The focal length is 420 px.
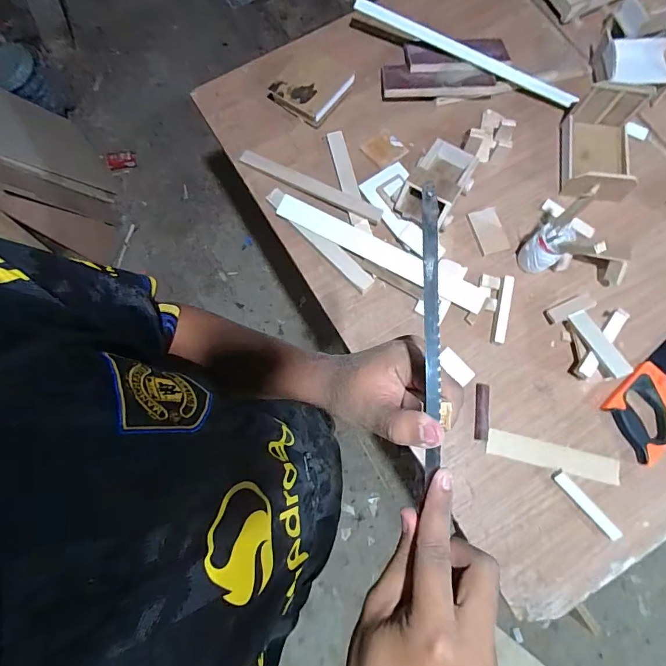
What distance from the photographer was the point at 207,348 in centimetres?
37.9

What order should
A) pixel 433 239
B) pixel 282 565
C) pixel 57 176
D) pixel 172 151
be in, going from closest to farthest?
pixel 433 239, pixel 282 565, pixel 57 176, pixel 172 151

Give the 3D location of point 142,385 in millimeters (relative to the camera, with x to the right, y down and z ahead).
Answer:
(-117, 32, 255)

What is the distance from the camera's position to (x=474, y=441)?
72.6cm

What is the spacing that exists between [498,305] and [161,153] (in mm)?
1439

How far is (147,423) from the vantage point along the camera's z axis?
24.3cm

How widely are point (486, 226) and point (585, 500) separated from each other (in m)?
0.521

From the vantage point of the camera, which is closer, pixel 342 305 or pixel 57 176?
pixel 342 305

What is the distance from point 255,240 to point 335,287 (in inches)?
33.03

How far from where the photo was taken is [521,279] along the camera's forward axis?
79.3 cm

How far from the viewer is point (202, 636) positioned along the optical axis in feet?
0.790

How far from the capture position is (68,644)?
0.596 ft

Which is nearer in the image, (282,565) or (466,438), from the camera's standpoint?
(282,565)

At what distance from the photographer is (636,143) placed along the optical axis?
870mm

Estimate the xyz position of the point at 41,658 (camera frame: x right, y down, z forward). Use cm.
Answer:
(-12.1, 13.5, 17.3)

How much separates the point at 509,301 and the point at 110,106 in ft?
5.647

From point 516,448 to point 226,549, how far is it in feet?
1.942

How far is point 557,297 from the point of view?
2.599ft

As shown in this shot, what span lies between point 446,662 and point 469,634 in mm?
23

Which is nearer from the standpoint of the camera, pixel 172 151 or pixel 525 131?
pixel 525 131

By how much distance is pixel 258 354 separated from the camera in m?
0.369

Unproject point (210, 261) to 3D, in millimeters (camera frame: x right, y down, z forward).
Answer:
(-455, -267, 1552)

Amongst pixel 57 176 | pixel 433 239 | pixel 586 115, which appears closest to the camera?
pixel 433 239
